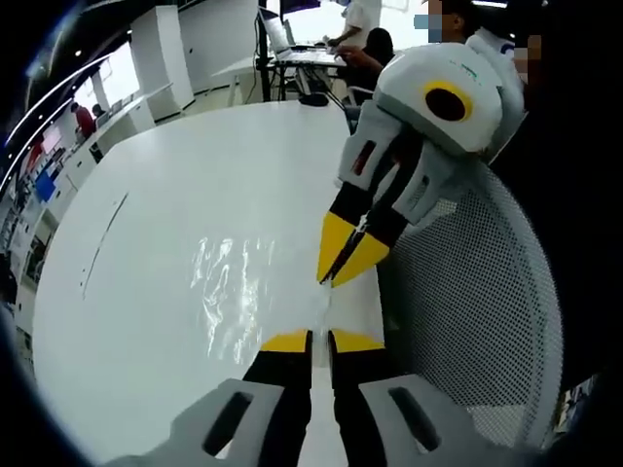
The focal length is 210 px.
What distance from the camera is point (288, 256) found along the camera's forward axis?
0.27 m

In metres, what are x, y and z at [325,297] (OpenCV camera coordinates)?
(0.011, 0.076, 0.239)

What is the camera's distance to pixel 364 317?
22.4cm

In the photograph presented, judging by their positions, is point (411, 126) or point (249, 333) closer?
point (411, 126)

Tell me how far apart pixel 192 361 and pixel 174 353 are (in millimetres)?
31

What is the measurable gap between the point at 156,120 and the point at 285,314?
460.8cm

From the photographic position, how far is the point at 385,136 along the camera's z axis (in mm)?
124

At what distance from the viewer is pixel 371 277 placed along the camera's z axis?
9.98 inches

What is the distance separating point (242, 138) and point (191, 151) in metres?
0.15

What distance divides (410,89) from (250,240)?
10.50 inches

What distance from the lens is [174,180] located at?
0.38 metres

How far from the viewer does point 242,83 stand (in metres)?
1.82

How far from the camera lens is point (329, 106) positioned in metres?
0.58

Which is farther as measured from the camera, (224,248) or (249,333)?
(224,248)

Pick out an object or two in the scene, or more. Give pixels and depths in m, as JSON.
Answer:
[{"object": "bag", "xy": [235, 292], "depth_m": 0.243}, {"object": "white table", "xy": [146, 223], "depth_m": 0.312}]

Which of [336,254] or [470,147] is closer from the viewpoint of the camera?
[470,147]

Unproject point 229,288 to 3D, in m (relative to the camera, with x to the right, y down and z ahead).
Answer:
(-0.114, 0.071, 0.246)

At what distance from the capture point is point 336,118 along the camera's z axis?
1.710ft
